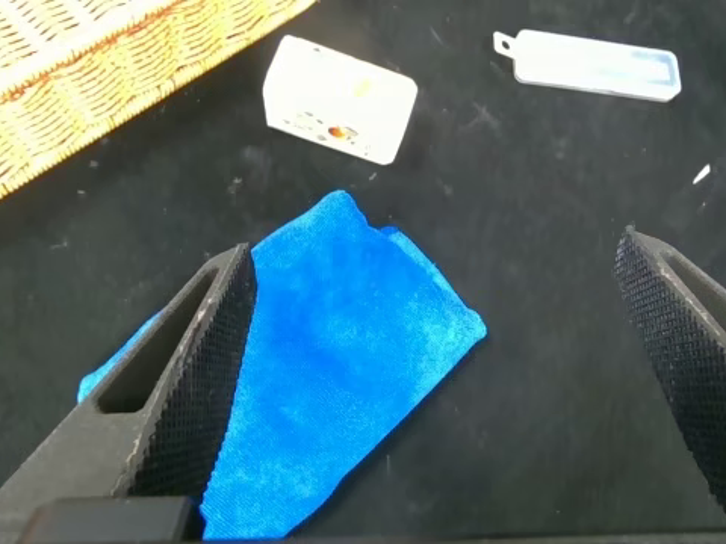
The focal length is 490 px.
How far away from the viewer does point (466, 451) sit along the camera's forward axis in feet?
0.870

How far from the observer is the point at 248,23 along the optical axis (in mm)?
300

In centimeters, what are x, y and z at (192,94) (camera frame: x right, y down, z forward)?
(-10.3, -10.8, 30.2)

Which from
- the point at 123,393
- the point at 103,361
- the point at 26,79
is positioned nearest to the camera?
the point at 123,393

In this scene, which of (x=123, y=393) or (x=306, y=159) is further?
(x=306, y=159)

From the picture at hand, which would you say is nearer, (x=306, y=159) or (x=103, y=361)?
(x=103, y=361)

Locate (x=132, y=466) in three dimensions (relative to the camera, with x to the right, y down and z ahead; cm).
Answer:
(-3.1, 2.6, 6.8)

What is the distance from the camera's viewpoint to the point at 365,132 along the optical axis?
27.6cm

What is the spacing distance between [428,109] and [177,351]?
0.889 feet

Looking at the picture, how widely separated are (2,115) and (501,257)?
26.5 centimetres

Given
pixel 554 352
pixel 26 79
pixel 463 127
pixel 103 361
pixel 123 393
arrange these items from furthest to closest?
pixel 463 127
pixel 554 352
pixel 103 361
pixel 26 79
pixel 123 393

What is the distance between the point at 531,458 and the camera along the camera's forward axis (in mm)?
268

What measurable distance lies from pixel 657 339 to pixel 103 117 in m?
0.290

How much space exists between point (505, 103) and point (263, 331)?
0.224 m

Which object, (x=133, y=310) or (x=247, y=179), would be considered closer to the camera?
(x=133, y=310)

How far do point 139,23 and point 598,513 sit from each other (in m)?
0.352

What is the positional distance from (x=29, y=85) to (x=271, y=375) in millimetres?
170

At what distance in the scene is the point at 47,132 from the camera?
0.259 m

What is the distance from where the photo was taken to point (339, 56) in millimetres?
274

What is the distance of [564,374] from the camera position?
28.3cm

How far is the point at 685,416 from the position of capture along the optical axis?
9.2cm

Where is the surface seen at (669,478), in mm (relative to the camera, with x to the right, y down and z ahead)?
(180, 122, 274)

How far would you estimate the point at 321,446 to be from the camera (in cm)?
22.7
